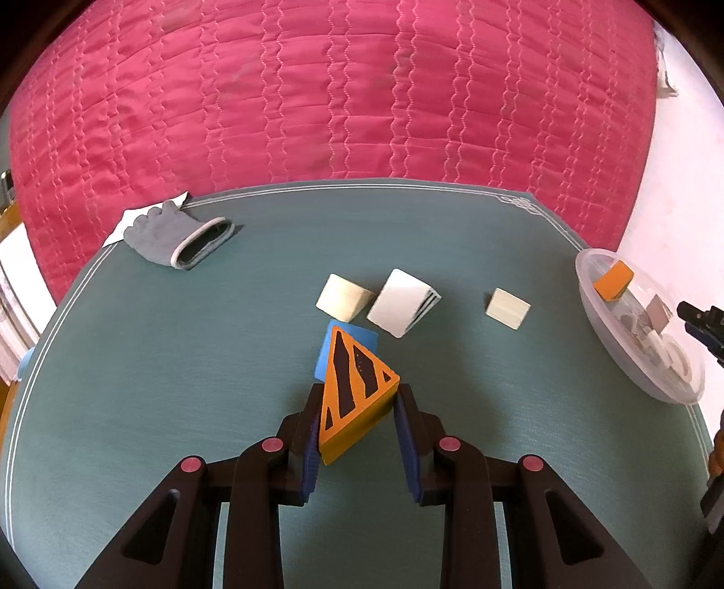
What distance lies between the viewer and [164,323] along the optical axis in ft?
0.624

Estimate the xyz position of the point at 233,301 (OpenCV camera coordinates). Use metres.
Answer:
(-0.106, -0.014, 0.211)

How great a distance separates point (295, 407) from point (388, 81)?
1.476ft

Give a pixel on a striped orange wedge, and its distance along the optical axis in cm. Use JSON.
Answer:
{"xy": [351, 408], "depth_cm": 9.7}

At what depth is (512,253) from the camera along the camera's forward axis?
281 mm

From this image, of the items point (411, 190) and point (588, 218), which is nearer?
point (411, 190)

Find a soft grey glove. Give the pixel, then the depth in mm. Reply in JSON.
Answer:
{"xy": [177, 236], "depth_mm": 256}

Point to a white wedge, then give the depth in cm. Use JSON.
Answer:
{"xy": [403, 304], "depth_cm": 19.1}

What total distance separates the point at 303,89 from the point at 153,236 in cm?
29.6

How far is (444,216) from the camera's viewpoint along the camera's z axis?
332 mm

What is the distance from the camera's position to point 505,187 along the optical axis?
458 mm

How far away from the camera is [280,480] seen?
6.6 centimetres

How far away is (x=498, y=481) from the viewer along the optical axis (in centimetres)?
6.4

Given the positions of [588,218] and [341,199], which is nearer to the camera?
[341,199]

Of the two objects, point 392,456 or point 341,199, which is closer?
point 392,456

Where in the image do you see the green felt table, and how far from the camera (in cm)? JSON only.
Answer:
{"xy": [181, 363], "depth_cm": 16.6}

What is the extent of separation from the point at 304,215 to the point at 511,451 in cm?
31.4

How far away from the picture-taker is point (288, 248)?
10.46 inches

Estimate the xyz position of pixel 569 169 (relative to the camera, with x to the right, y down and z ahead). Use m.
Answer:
(0.453, -0.329, 0.423)

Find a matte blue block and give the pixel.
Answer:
(324, 358)

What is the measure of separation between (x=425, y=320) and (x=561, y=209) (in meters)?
0.564

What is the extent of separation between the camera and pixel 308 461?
7.3 cm
